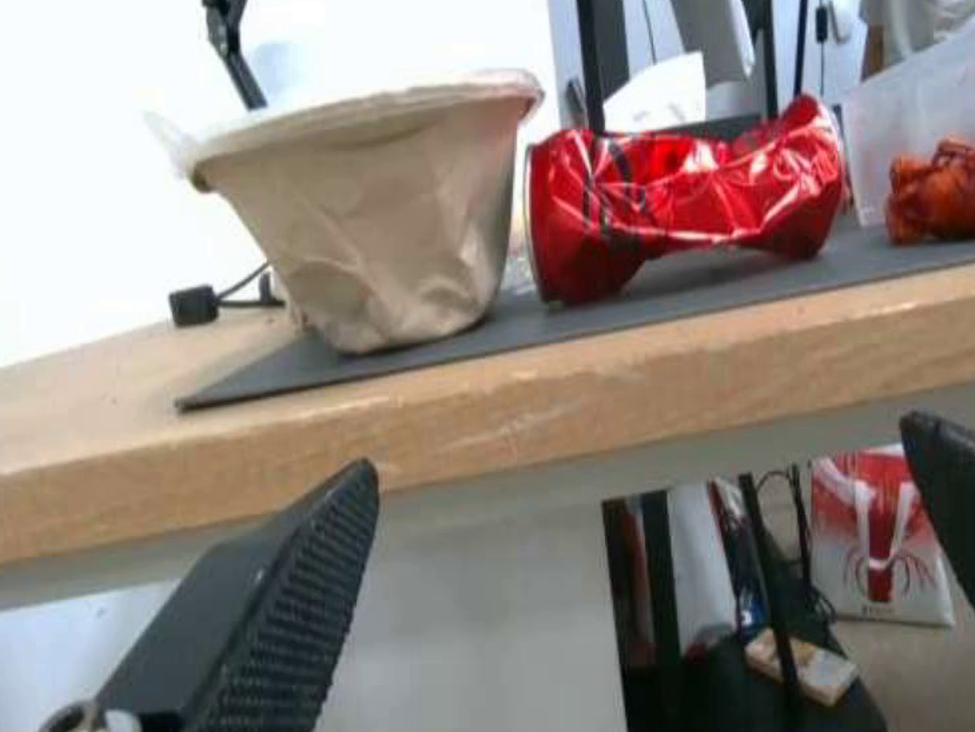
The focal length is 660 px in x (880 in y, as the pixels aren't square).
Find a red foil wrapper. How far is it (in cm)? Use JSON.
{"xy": [613, 201], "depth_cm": 26.7}
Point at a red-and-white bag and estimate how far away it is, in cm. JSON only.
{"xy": [876, 552], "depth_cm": 137.2}
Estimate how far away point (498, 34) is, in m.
0.753
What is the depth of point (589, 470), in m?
0.209
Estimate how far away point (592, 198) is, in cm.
26.3
